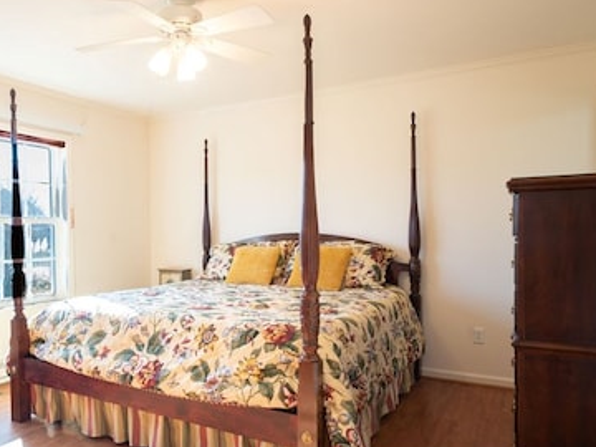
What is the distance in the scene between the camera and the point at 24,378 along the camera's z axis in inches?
105

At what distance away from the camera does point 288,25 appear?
2.99 m

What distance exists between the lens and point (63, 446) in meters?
2.45

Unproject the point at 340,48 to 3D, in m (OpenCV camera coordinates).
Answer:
(0.25, -1.15, 3.44)

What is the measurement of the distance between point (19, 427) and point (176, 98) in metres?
2.99

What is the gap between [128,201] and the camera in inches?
189

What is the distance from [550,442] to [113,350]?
193 cm

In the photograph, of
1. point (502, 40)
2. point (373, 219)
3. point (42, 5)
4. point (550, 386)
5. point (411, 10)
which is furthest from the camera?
point (373, 219)

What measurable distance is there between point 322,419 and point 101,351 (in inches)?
47.2

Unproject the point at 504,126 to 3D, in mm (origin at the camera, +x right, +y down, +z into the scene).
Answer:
(1412, -680, 3889)

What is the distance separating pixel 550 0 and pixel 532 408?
7.03 feet

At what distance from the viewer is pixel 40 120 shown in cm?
377

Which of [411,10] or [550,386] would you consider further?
[411,10]

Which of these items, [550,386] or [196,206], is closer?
[550,386]

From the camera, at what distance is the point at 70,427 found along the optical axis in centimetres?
268

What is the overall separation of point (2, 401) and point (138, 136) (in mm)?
2877

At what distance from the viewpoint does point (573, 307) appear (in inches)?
79.0

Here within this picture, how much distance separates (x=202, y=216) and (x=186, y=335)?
263 cm

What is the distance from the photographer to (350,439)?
2.02 meters

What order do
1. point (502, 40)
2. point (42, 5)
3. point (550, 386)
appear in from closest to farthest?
point (550, 386), point (42, 5), point (502, 40)

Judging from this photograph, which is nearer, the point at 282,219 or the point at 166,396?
the point at 166,396

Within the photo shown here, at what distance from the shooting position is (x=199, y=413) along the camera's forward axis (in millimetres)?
2198

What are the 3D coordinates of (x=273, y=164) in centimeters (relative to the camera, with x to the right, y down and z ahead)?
(-24, -53, 458)
